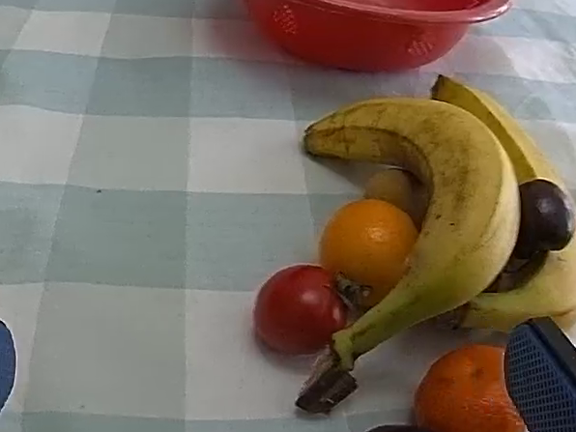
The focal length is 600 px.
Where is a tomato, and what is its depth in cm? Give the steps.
Position in the image: (302, 308)
Edge pixels: (254, 331), (338, 293)
Span in the image = √((338 - 254)² + (331 - 293)²) = 92 px
Actual span ≈ 3.2 cm
Depth = focal length · actual span / span in the image = 600 · 3.2 / 92 = 20.9 cm
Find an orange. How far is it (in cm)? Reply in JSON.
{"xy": [369, 239], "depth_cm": 20.9}
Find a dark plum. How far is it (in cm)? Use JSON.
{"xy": [545, 216], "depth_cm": 19.9}
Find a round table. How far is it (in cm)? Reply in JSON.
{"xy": [45, 152], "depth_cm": 27.3}
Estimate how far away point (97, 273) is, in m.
0.224
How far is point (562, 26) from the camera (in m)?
0.449
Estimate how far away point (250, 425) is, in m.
0.181
